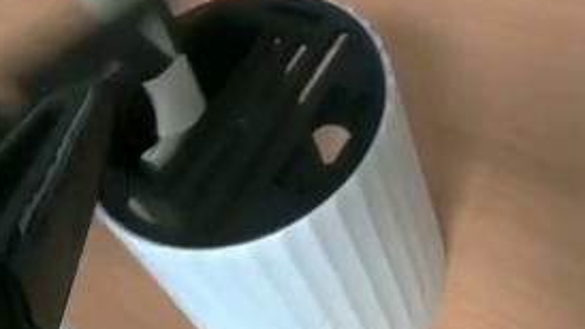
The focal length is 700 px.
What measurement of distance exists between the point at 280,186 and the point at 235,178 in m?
0.02

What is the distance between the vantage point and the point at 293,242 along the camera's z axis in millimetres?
293

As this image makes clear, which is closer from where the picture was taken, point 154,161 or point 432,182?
point 154,161

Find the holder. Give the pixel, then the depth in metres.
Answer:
[308, 285], 0.319 metres

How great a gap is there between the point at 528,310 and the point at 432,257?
0.08m

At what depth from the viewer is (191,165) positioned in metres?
0.31

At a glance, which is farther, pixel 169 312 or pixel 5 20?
pixel 5 20

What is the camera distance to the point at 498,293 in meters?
0.45

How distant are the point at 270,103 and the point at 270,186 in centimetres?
4.4

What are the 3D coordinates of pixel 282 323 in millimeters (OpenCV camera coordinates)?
(-4, 76, 341)

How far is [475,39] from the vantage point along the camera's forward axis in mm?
583

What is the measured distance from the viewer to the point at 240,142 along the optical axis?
0.32 metres

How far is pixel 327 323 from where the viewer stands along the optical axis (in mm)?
352

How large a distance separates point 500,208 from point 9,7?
0.60 metres

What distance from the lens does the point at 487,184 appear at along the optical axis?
0.50 m

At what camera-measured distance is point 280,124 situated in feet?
1.03

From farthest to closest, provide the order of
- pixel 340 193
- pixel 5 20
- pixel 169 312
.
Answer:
pixel 5 20 → pixel 169 312 → pixel 340 193

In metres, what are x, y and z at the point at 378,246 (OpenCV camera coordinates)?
(0.042, 0.039, 0.337)
